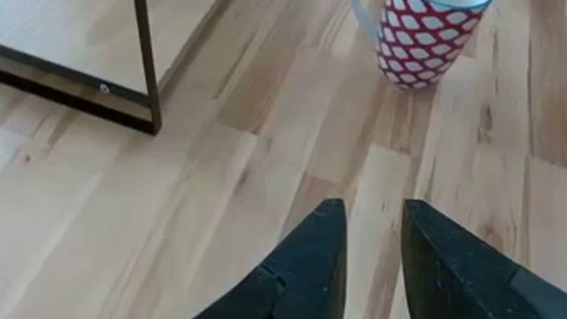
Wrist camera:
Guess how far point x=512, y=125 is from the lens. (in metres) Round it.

0.47

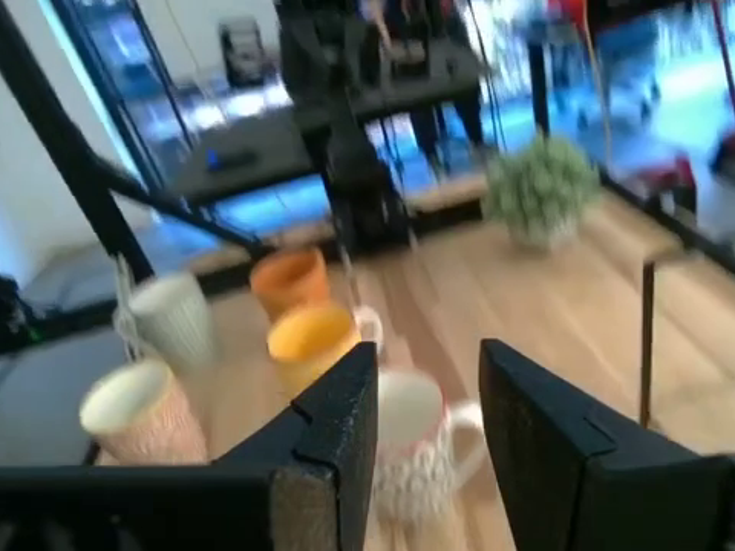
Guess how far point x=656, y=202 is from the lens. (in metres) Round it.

0.66

